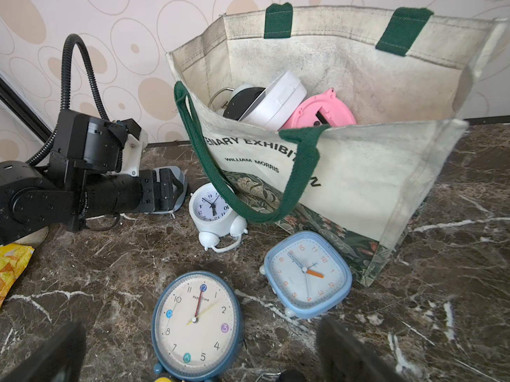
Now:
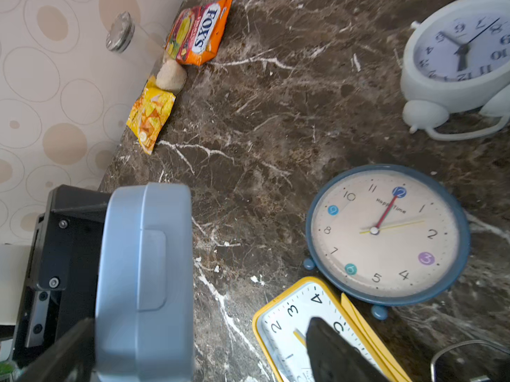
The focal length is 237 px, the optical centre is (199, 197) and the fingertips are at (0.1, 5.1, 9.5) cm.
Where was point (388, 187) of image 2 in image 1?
[197, 286]
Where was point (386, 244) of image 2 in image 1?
[202, 326]
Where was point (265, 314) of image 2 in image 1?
out of view
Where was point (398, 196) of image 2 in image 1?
[203, 290]
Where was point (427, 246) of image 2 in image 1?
[223, 319]
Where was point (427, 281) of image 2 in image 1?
[228, 344]
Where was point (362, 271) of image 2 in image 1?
[193, 356]
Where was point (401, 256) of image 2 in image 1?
[212, 332]
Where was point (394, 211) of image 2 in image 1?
[203, 301]
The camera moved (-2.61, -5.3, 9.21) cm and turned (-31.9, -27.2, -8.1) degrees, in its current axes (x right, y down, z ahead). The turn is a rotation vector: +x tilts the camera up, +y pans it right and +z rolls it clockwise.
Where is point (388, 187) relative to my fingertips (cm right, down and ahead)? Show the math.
Match in image 1: (197, 286)
Lens distortion: small
Without the rotation = (197, 286) rotated by (31.9, 27.2, 8.1) degrees = (314, 157)
Shift in x = 314 - 388 = -74 px
Pixels from centre = 314 - 199 = 115 px
Depth = (focal length * move right - pixels from centre * move ahead) / shift = (237 * (-2.61) - 115 * 9.21) / (-74) = (-618.57 - 1059.15) / (-74) = -1677.72 / (-74) = 22.7 cm
Right of the camera = (x - centre x) * depth / focal length = (388 - 199) * 22.7 / 237 = 18.1 cm
Down from the camera = (y - centre y) * depth / focal length = (187 - 197) * 22.7 / 237 = -1.0 cm
From the fingertips = (right, down, depth) - fingertips = (18.1, -1.0, 22.7) - (0.1, 5.1, 9.5) = (18.0, -6.1, 13.2) cm
Between the fingers? no
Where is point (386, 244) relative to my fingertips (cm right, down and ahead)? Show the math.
Match in image 1: (202, 326)
Lens distortion: small
Without the rotation = (202, 326) rotated by (31.9, 27.2, 8.1) degrees = (309, 194)
Shift in x = 309 - 386 = -77 px
Pixels from centre = 309 - 199 = 110 px
Depth = (focal length * move right - pixels from centre * move ahead) / shift = (237 * (-2.61) - 110 * 9.21) / (-77) = (-618.57 - 1013.1) / (-77) = -1631.67 / (-77) = 21.2 cm
Right of the camera: about 16.7 cm
Down from the camera: about 3.9 cm
From the fingertips = (right, down, depth) - fingertips = (16.7, 3.9, 21.2) - (0.1, 5.1, 9.5) = (16.6, -1.2, 11.7) cm
Between the fingers? no
